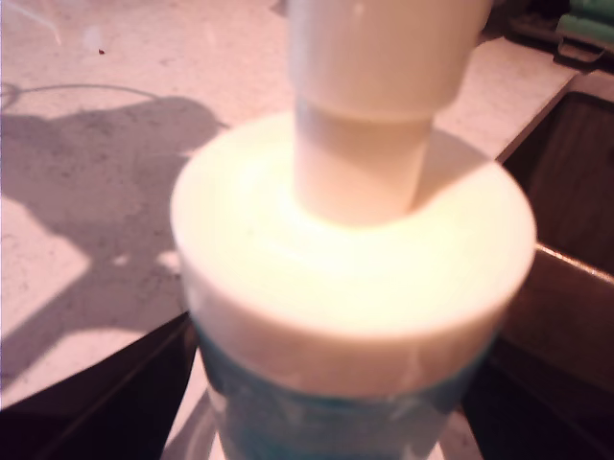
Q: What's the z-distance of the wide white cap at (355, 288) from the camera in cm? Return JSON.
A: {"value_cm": 6.0}
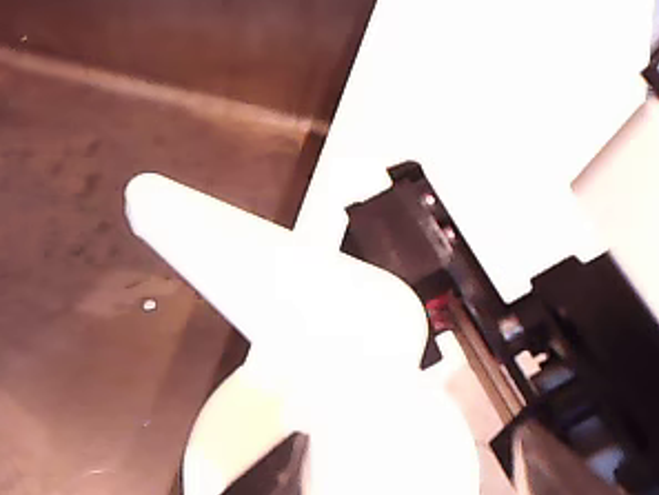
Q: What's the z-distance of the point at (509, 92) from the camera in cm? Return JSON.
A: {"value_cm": 44.8}
